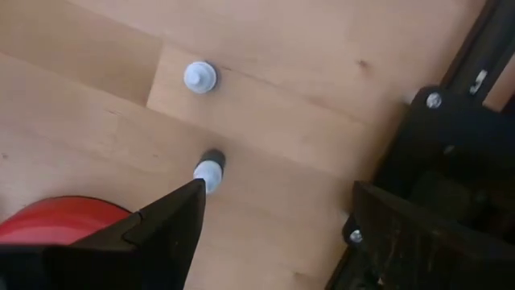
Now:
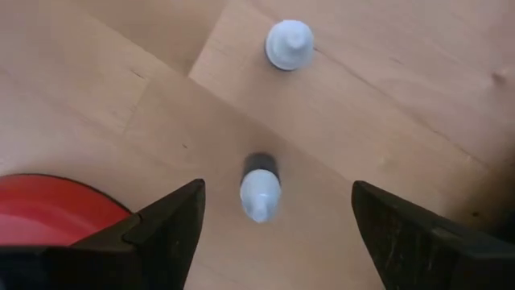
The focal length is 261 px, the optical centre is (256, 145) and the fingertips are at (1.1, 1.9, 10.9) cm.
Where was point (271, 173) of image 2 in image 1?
[214, 162]
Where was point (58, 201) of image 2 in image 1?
[78, 212]
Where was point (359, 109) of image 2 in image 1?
[272, 104]
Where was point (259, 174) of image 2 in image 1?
[205, 164]
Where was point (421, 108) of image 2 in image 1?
[316, 95]
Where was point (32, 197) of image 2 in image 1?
[60, 212]
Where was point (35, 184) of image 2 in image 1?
[59, 203]
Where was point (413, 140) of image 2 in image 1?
[317, 118]
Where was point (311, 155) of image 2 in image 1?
[246, 144]
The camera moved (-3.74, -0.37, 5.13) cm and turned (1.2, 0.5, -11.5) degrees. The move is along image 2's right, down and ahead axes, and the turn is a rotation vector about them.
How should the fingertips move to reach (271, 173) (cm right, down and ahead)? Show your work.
Match in image 1: (214, 162)
Lens distortion: small
Without the rotation = (214, 162) rotated by (-1.2, -0.5, 11.5) degrees = (209, 159)
Shift in x = 209 − 271 = -62 px
Pixels from centre = 209 − 256 = -47 px
Depth = (focal length × move right − pixels from centre × move ahead) / shift = (261 × (-3.74) − (-47) × 5.13) / (-62) = (-976.14 − (-241.11)) / (-62) = -735.03 / (-62) = 11.9 cm
Right of the camera = (x − centre x) × depth / focal length = (271 − 256) × 11.9 / 261 = 0.7 cm
Down from the camera = (y − centre y) × depth / focal length = (173 − 145) × 11.9 / 261 = 1.3 cm
From the fingertips = (right, down, depth) − fingertips = (0.7, 1.3, 11.9) − (1.1, 1.9, 10.9) = (-0.4, -0.6, 1.0) cm
Between the fingers? maybe
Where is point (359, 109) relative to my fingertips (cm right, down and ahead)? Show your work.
Match in image 1: (272, 104)
Lens distortion: small
Without the rotation = (272, 104) rotated by (-1.2, -0.5, 11.5) degrees = (277, 113)
Shift in x = 277 − 359 = -82 px
Pixels from centre = 277 − 256 = 21 px
Depth = (focal length × move right − pixels from centre × move ahead) / shift = (261 × (-3.74) − 21 × 5.13) / (-82) = (-976.14 − 107.73) / (-82) = -1083.87 / (-82) = 13.2 cm
Right of the camera = (x − centre x) × depth / focal length = (359 − 256) × 13.2 / 261 = 5.2 cm
Down from the camera = (y − centre y) × depth / focal length = (109 − 145) × 13.2 / 261 = -1.8 cm
From the fingertips = (right, down, depth) − fingertips = (5.2, -1.8, 13.2) − (1.1, 1.9, 10.9) = (4.1, -3.7, 2.3) cm
Between the fingers? no
